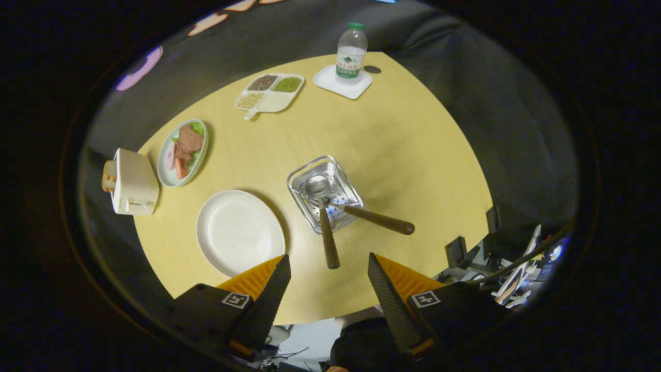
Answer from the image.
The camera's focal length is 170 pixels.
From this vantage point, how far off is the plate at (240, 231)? ~282 mm.
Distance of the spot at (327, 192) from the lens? ~293 mm.
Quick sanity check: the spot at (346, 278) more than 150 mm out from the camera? Yes.
